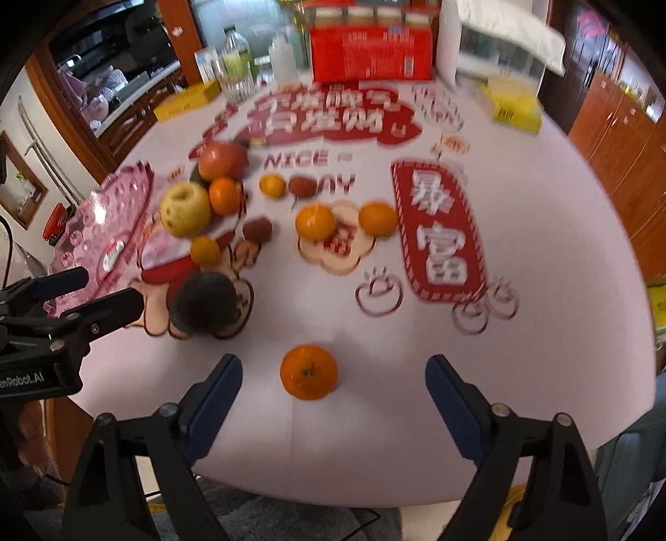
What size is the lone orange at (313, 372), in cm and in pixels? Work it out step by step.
True size ≈ 4.4 cm
Edge pixels: (279, 372), (338, 372)
Apparent size = 338 - 279 = 59 px
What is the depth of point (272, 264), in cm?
25.7
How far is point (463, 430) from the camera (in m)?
0.069
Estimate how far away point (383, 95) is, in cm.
41.1
